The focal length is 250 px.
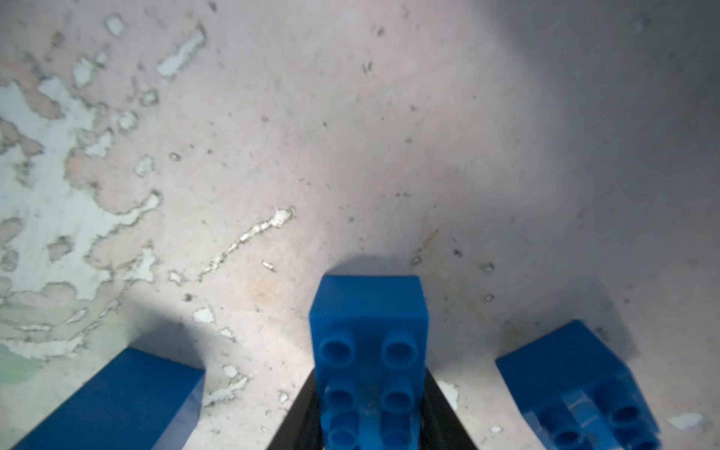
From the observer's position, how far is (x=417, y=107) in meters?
0.066

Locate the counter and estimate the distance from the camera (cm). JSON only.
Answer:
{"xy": [389, 136], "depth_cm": 6.9}

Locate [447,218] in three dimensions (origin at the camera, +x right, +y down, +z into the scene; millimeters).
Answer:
(25, -4, 76)

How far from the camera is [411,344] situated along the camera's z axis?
6.7 cm

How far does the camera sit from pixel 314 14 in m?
0.061

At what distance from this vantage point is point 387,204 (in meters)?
0.075

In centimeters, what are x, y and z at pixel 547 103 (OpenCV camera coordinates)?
(4.7, -3.1, 6.5)

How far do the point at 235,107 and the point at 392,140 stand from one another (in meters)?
0.043

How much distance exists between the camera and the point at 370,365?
7.2 centimetres

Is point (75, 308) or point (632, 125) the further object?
point (75, 308)

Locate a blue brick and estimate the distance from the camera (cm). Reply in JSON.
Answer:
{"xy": [368, 308], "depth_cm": 6.9}

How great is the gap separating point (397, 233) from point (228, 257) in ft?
0.185

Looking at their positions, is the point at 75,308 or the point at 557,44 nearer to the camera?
the point at 557,44

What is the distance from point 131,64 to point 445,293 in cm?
10.8

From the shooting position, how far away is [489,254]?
3.11 inches

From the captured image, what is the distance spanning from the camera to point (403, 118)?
0.221 ft

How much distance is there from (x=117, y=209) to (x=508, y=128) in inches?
4.67

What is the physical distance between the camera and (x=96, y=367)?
0.341ft

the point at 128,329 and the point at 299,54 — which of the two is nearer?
the point at 299,54
